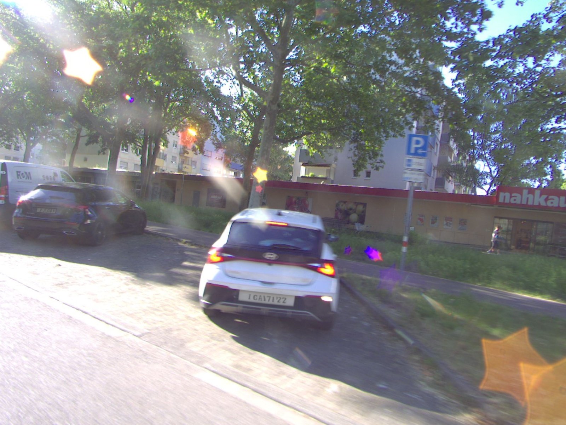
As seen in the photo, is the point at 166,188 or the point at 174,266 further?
the point at 166,188

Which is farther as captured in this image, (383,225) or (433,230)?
(383,225)

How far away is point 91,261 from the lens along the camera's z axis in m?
7.26

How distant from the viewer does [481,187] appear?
109 ft

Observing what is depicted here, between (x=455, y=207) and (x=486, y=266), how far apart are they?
1882 centimetres

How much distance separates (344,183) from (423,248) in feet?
66.5

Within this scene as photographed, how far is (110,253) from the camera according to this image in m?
8.30

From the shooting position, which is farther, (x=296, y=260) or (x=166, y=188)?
(x=166, y=188)

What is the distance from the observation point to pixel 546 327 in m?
4.95

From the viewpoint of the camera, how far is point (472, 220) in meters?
26.3

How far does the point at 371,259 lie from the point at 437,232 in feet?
63.6

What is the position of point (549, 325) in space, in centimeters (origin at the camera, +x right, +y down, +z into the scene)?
(408, 166, 508)

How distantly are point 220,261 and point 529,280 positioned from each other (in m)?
7.83

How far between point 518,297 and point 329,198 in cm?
2605

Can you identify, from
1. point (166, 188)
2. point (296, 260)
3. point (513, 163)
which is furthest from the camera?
point (166, 188)

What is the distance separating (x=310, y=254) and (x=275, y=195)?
32277 mm

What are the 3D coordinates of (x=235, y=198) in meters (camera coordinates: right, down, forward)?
(-5.21, -1.53, 39.29)

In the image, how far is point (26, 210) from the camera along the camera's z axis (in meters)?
8.25

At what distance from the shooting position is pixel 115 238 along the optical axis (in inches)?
415

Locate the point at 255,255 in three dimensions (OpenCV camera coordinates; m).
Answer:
(-0.32, 0.49, 4.15)

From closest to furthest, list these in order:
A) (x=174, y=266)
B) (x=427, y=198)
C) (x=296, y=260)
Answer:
(x=296, y=260) → (x=174, y=266) → (x=427, y=198)

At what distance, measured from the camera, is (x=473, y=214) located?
26.4m

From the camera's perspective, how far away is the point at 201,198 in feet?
138
